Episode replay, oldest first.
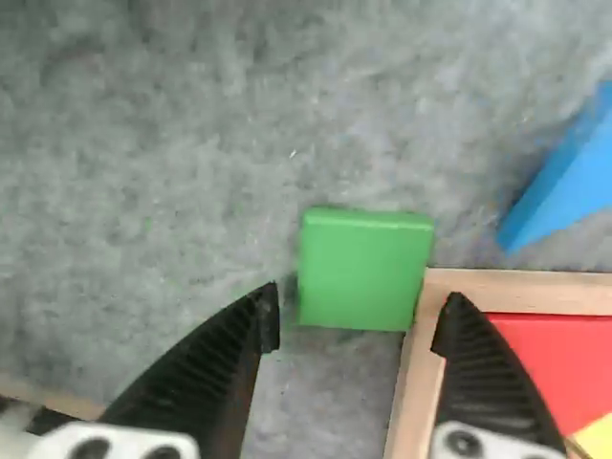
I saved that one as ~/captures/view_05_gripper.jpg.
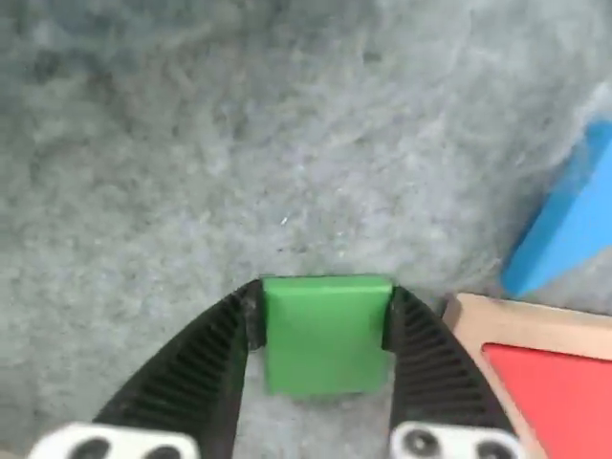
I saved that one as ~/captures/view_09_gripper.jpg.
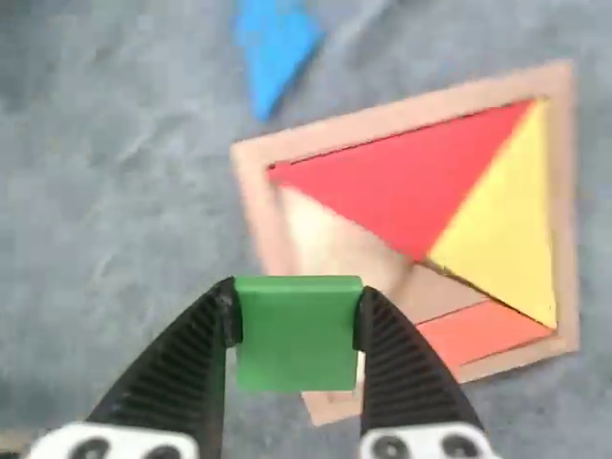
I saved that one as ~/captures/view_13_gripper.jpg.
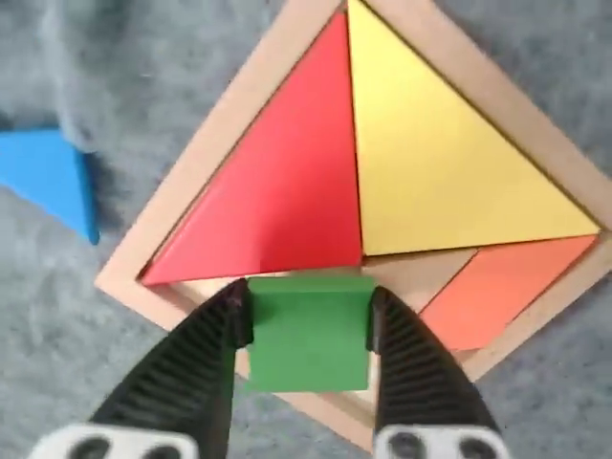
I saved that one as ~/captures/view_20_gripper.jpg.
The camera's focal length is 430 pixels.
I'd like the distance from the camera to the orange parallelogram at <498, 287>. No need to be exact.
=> Depth: 13 centimetres.
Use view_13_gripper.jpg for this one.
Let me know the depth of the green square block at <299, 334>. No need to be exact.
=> 12 centimetres or so.
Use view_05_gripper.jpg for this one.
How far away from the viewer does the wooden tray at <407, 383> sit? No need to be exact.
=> Depth: 14 centimetres.
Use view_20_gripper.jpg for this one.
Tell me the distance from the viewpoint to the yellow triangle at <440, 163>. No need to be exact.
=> That's 12 centimetres.
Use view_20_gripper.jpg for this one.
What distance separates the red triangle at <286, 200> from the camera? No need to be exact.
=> Estimated at 12 centimetres.
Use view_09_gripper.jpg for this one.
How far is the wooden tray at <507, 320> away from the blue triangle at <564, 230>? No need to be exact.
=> Estimated: 3 centimetres.
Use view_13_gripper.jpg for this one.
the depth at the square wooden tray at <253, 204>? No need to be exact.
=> I'd estimate 15 centimetres.
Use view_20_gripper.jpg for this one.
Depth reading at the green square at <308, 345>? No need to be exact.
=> The green square at <308, 345> sits about 12 centimetres away.
